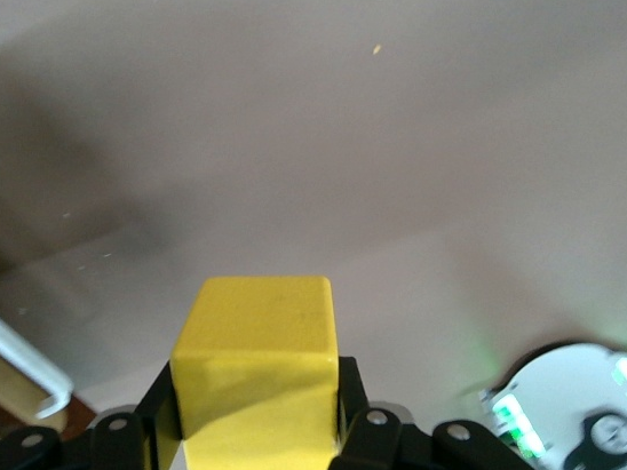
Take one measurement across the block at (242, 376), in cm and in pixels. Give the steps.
Real size ≈ 4.9 cm
Edge pixels: (172, 376), (339, 376)
Size in pixels = 339 − 172 = 167 px
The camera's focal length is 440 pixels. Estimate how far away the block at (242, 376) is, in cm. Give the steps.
Depth = focal length × real size ÷ size in pixels = 440 × 4.9 ÷ 167 = 12.9 cm
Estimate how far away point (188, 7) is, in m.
0.327
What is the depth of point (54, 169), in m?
0.384
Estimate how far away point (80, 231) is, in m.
0.419
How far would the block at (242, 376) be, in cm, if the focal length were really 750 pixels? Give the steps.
Depth = focal length × real size ÷ size in pixels = 750 × 4.9 ÷ 167 = 22.0 cm
